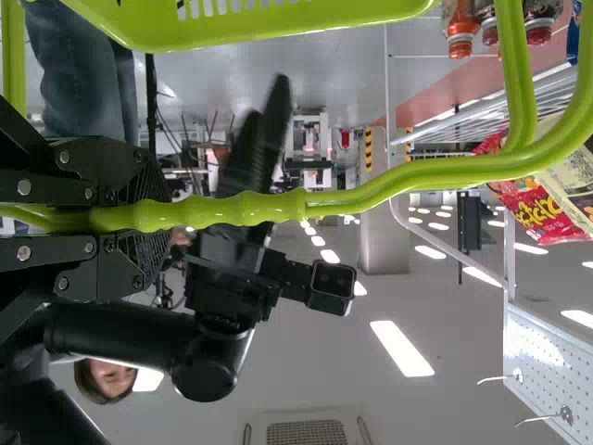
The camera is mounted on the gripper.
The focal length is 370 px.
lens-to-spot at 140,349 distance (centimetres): 40.6
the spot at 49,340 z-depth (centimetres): 41.8
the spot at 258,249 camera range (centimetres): 32.8
